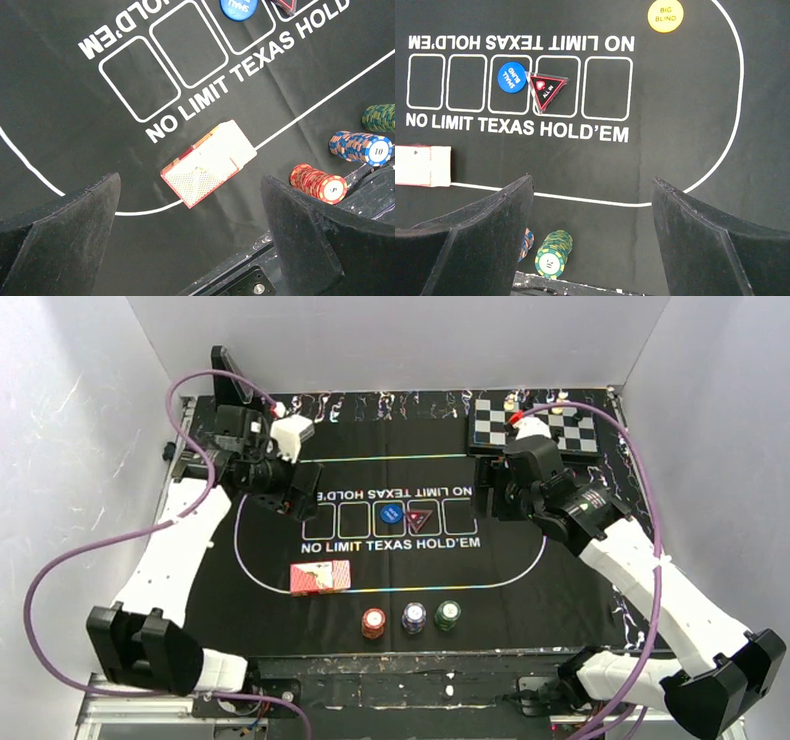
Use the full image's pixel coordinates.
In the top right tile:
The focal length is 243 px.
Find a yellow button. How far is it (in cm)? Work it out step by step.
Location: (665, 17)
Endpoints: (647, 16), (683, 16)
Size in the image = 683 − 647 = 36 px
Actual size ≈ 5.0 cm
Depth = focal length × actual size ÷ size in the image = 243 × 5.0 ÷ 36 = 33.8 cm
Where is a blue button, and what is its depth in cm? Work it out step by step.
Location: (513, 78)
Endpoints: (509, 62), (514, 92)
Size in the image = √((514 − 509)² + (92 − 62)²) = 30 px
Actual size ≈ 4.9 cm
Depth = focal length × actual size ÷ size in the image = 243 × 4.9 ÷ 30 = 39.7 cm
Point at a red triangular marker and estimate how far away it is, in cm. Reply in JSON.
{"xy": [547, 91], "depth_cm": 37.2}
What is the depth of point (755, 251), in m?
0.053
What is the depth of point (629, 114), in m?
0.359
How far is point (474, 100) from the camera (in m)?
0.400
